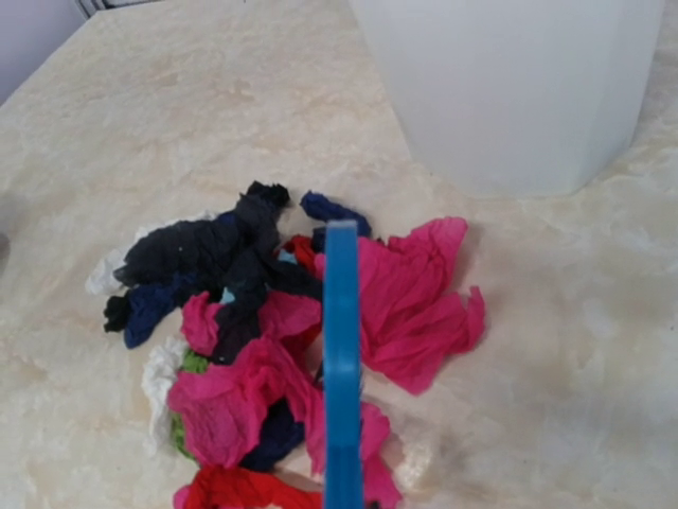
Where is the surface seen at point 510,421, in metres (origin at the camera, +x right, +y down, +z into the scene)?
(0.087, 0.082, 0.252)

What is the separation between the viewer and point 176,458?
29.2 cm

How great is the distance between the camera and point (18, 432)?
1.101ft

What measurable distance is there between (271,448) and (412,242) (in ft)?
0.440

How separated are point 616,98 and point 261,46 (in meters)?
0.387

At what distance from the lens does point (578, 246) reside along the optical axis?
0.297m

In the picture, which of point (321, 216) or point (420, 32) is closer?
point (420, 32)

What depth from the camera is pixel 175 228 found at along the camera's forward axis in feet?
1.248

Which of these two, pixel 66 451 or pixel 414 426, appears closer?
pixel 414 426

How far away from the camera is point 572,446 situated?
0.771 ft

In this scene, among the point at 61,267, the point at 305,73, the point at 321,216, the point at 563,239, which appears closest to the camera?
the point at 563,239

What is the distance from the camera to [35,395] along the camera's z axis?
0.351 meters

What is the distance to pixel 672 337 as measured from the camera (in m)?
0.249

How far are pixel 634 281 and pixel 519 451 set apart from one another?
0.375 ft

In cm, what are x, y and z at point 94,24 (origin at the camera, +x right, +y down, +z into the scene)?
(-37.8, -36.3, 77.3)

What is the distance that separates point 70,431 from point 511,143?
1.068 feet

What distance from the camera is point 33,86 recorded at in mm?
703

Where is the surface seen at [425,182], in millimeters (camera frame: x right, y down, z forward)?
(62, -49, 362)

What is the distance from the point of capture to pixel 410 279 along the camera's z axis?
0.935 feet

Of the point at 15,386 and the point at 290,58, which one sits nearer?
the point at 15,386

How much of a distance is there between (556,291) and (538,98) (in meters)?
0.105

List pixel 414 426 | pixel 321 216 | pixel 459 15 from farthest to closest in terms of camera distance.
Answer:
pixel 321 216 → pixel 414 426 → pixel 459 15

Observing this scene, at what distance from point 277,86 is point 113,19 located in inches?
17.32
